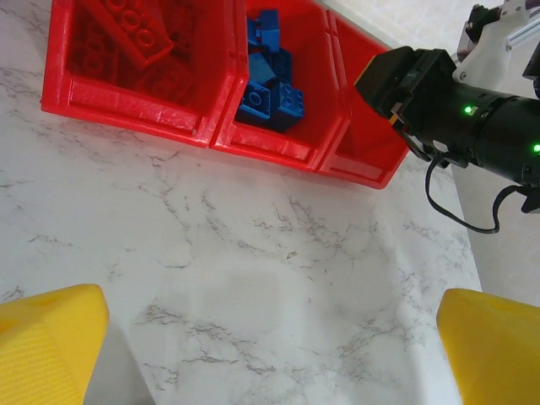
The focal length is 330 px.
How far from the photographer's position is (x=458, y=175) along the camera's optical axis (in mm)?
648

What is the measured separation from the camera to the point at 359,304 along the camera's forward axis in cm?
37.4

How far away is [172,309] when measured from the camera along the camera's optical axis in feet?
0.826

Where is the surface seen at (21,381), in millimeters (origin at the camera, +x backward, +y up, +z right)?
(-66, -36, -49)

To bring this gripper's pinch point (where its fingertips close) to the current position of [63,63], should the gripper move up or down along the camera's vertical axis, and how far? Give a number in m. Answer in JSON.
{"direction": "up", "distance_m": 0.115}

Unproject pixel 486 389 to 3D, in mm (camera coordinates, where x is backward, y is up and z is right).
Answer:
(-75, -43, 50)

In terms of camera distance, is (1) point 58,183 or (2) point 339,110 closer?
(1) point 58,183

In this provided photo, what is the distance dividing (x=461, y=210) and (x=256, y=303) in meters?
0.486

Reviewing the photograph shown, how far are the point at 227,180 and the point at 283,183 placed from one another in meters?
0.070

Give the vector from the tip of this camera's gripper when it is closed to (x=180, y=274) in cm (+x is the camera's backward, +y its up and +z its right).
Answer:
(-16.8, -2.9, -7.2)

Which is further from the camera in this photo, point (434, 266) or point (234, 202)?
point (434, 266)

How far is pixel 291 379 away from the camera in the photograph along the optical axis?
294mm

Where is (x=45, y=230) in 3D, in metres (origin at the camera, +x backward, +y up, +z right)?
(-0.218, -0.020, -0.149)

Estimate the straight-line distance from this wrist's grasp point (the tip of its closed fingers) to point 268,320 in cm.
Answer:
21.7

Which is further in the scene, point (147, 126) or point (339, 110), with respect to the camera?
point (339, 110)

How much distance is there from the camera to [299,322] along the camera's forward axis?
0.317 metres

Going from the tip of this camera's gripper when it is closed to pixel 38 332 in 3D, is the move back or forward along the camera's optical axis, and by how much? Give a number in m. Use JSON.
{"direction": "back", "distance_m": 0.026}

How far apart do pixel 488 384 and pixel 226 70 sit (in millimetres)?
241

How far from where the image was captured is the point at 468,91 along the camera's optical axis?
0.863 feet

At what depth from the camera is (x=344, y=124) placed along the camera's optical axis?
0.327 m

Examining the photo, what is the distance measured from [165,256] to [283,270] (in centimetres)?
11.7

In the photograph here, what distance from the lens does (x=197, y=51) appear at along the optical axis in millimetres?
302

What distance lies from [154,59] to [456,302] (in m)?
0.267

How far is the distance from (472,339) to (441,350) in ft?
1.430

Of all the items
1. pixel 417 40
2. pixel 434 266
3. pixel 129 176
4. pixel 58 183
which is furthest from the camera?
pixel 417 40

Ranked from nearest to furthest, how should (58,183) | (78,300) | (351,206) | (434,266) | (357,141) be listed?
1. (78,300)
2. (58,183)
3. (351,206)
4. (357,141)
5. (434,266)

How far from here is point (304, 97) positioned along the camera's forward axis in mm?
362
